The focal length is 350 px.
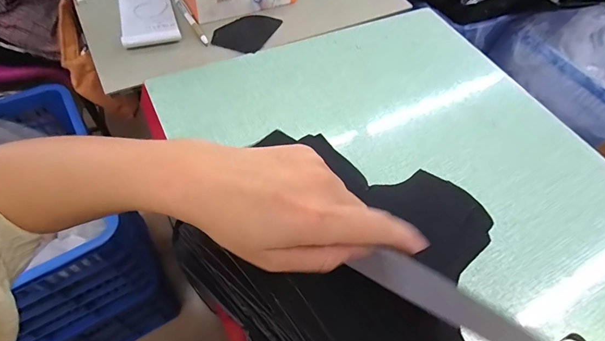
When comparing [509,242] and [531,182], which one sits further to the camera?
[531,182]

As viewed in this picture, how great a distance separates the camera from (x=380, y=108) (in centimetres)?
54.9

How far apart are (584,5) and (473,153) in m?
0.76

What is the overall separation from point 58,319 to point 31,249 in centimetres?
51.0

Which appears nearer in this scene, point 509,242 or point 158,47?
point 509,242

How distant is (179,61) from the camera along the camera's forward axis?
0.52 meters

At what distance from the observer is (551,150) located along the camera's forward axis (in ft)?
1.62

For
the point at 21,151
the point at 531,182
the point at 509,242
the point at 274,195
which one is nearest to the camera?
the point at 274,195

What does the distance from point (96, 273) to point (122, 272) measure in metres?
0.06

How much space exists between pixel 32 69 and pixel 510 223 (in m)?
1.09

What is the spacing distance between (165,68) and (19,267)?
346mm

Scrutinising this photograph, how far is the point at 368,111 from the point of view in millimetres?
546

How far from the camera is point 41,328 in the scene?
0.61 m

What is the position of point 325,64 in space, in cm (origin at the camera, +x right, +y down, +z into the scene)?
(3.5, -16.6, 55.4)

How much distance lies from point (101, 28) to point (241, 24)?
0.701ft

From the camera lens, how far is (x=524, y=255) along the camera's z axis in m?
0.40

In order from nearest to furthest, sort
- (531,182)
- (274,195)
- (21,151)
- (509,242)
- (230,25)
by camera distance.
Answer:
1. (274,195)
2. (21,151)
3. (509,242)
4. (531,182)
5. (230,25)

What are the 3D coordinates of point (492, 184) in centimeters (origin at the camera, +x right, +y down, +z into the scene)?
(23.5, 1.9, 45.1)

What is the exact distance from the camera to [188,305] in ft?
3.29

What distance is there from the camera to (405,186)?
29.7cm

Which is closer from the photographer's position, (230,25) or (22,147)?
(22,147)

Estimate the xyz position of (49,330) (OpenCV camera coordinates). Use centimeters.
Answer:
(-49.9, 31.6, 63.7)

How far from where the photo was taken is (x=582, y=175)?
18.75 inches
